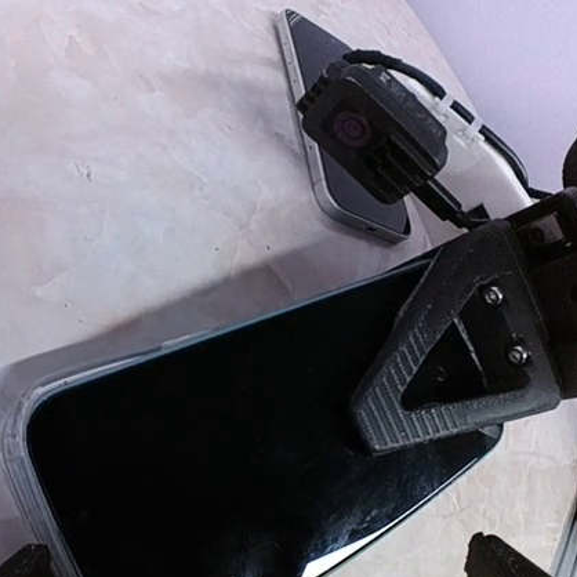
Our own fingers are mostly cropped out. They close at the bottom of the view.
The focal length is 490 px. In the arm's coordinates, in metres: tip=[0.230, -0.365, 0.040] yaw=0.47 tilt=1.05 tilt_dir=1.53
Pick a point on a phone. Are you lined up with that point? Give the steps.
Phone: pixel (309, 47)
Going straight down, the gripper lands at: (226, 570)
Error right in the image ≈ 0.063 m
Error up in the image ≈ 0.254 m
Image right, in the arm's axes = (cos(yaw), sin(yaw)) = (cos(0.47), sin(0.47)) = (0.892, 0.453)
Image up, in the arm's axes = (-sin(yaw), cos(yaw)) = (-0.453, 0.892)
Move = error right × image right + error up × image up = 0.063 × (0.892, 0.453) + 0.254 × (-0.453, 0.892) = (-0.059, 0.255) m
Goal = tip + move = (0.230, -0.365) + (-0.059, 0.255) = (0.171, -0.110) m
Distance to move = √((-0.059)² + 0.255²) = 0.262 m
Lined up (within 0.02 m)? 0.262 ≥ 0.02, so no
